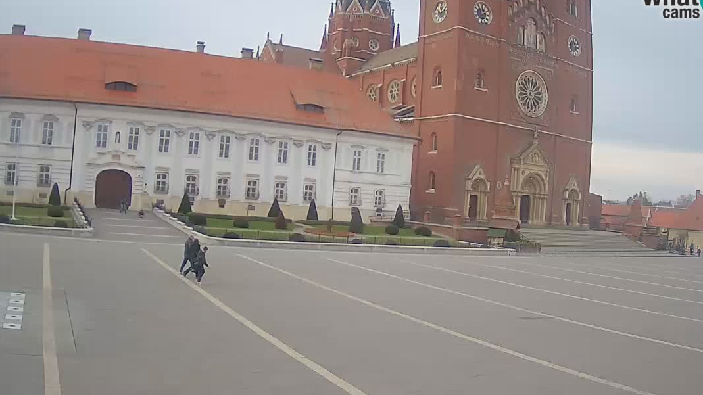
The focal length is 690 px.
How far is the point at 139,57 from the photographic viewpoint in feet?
158

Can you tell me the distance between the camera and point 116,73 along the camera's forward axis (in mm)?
45910

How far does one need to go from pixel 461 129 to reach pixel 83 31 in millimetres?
29478

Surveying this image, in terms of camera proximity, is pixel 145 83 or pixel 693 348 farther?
pixel 145 83

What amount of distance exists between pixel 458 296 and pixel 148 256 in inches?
420

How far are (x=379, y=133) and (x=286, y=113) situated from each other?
7049mm

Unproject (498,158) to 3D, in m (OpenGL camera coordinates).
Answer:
(11.88, 3.20, -56.36)

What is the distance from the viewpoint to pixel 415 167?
187 feet

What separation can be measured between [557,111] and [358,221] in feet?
93.6

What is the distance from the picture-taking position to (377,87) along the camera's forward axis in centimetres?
6905

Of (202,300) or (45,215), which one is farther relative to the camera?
(45,215)

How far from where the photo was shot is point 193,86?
157 feet

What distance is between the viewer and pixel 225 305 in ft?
48.3

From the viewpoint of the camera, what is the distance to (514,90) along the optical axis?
58584 mm

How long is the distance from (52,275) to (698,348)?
14.5 metres

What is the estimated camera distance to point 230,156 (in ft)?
154

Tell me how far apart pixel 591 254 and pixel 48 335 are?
43.6m

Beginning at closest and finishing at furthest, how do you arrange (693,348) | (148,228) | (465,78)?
(693,348), (148,228), (465,78)

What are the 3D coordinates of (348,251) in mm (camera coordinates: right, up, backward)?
(-160, -2571, -32962)

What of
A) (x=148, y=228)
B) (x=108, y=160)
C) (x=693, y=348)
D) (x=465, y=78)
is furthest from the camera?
(x=465, y=78)

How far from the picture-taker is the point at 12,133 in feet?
140

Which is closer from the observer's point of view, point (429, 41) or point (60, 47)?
point (60, 47)

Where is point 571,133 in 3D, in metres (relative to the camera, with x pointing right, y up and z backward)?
(19.75, 5.80, -62.69)
